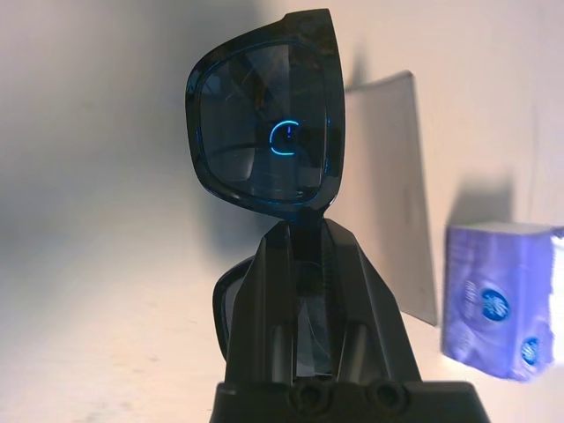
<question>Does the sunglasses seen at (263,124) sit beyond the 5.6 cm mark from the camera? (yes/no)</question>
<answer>yes</answer>
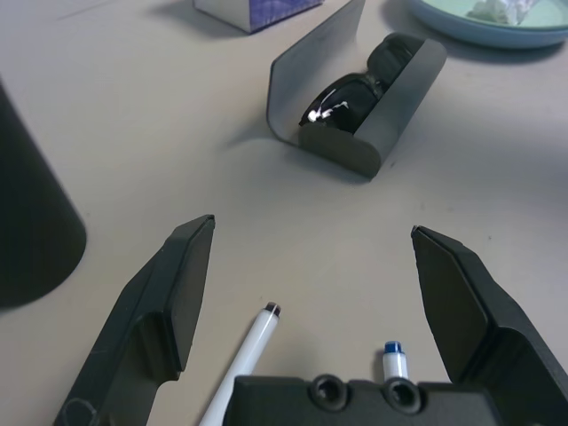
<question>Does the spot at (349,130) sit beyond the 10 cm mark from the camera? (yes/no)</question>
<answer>yes</answer>
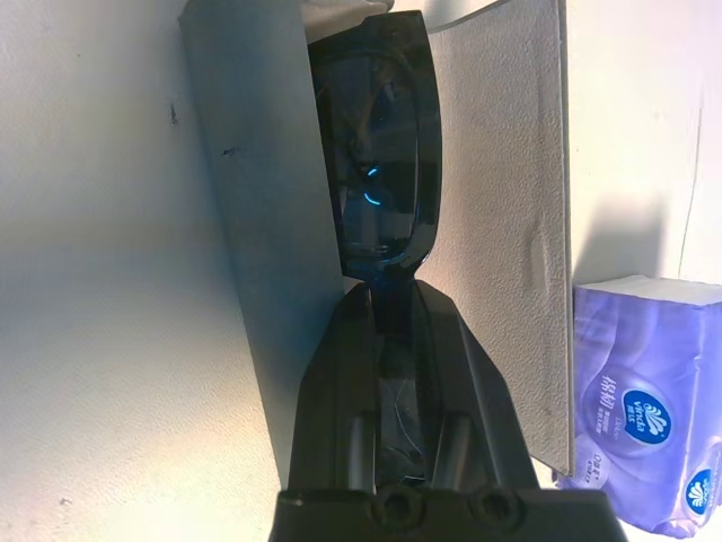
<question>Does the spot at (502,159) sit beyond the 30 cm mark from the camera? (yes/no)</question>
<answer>no</answer>
